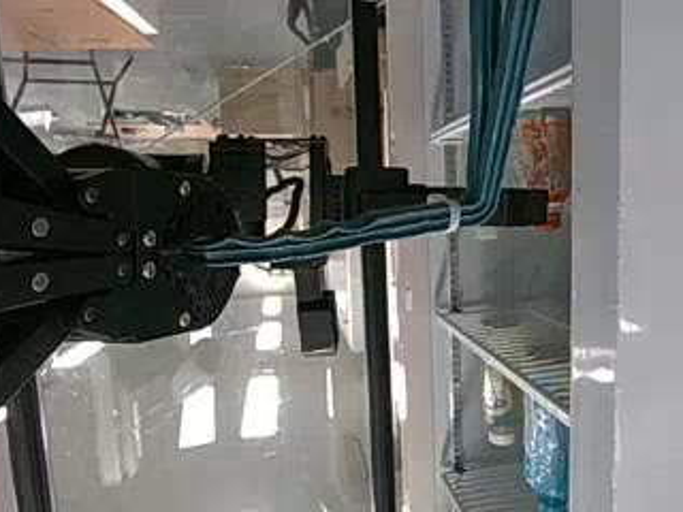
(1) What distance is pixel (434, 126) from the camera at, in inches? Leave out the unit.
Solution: 29.5
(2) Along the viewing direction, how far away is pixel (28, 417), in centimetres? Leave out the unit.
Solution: 74.3
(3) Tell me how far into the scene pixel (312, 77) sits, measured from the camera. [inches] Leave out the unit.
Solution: 30.4
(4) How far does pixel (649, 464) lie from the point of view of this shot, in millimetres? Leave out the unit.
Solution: 251
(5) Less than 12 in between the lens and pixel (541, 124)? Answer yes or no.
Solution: No
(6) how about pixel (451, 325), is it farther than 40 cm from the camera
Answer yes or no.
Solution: Yes
